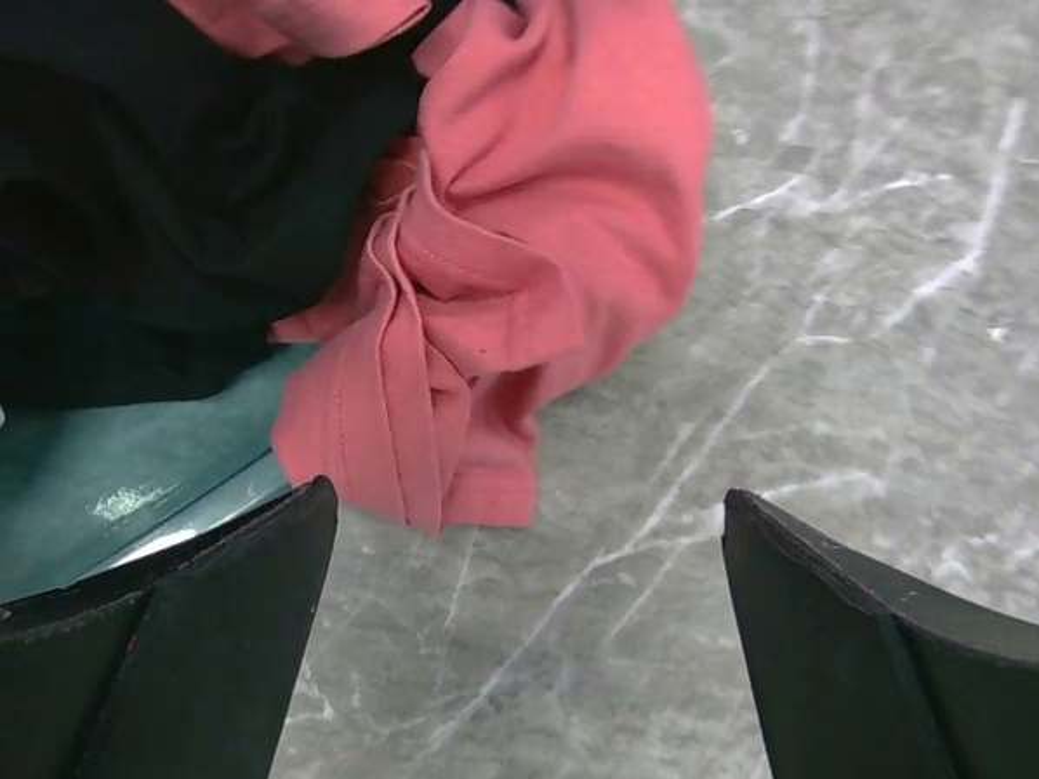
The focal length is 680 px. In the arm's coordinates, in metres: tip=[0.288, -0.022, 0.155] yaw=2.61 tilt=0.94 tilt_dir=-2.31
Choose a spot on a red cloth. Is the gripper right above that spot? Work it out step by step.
Red cloth: at (530, 247)
Going straight down, the gripper lands at: (460, 476)
Error right in the picture ~ 0.008 m
Error up in the picture ~ 0.066 m
Picture right, in the arm's axes = (cos(yaw), sin(yaw)) = (cos(2.61), sin(2.61)) = (-0.862, 0.507)
Picture up, in the arm's axes = (-sin(yaw), cos(yaw)) = (-0.507, -0.862)
Move = error right * picture right + error up * picture up = 0.008 * (-0.862, 0.507) + 0.066 * (-0.507, -0.862) = (-0.040, -0.053) m
Goal = tip + move = (0.288, -0.022) + (-0.040, -0.053) = (0.248, -0.075) m
Distance to move = sqrt((-0.040)**2 + (-0.053)**2) = 0.066 m
Lined up (within 0.02 m)? 0.066 >= 0.02, so no
